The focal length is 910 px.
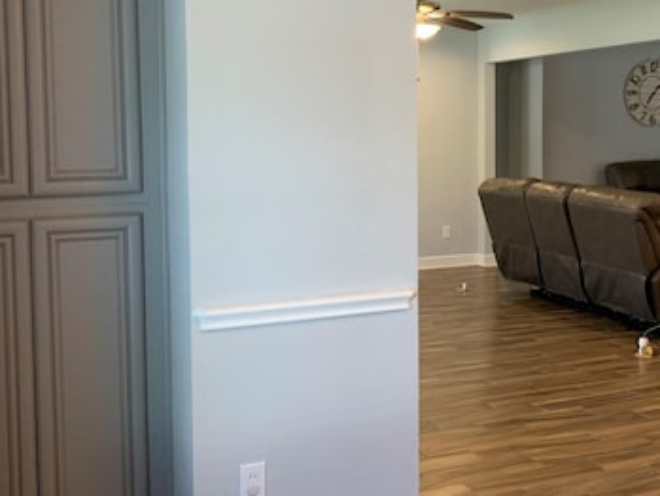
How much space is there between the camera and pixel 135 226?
9.32 ft

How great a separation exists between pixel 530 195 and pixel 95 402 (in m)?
4.31

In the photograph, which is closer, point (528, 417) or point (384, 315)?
point (384, 315)

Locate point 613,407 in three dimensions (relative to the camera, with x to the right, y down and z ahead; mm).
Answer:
(1384, 782, 4383)

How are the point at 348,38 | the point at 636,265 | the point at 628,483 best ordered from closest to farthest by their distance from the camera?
the point at 348,38
the point at 628,483
the point at 636,265

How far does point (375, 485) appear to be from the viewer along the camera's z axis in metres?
2.84

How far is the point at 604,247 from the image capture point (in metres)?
5.85

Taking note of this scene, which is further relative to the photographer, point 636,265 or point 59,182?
point 636,265

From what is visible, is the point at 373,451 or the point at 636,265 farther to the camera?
the point at 636,265

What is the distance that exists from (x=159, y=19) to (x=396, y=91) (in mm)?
740

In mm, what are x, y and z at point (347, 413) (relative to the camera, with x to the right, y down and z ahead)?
(55, 492, 2776)

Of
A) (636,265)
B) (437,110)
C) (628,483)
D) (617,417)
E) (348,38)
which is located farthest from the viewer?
(437,110)

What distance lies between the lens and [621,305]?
590 cm

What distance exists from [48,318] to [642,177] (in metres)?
7.46

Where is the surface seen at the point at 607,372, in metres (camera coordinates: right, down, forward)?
(1.55, 0.69, 4.98)

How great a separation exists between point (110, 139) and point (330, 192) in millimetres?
675

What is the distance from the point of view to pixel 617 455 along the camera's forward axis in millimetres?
3764

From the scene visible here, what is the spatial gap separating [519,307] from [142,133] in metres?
4.46

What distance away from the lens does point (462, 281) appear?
7834 mm

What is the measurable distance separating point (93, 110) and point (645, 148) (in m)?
7.96

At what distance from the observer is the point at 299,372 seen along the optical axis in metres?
2.71

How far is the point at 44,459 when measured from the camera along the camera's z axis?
2835mm

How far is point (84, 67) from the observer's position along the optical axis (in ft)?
8.93
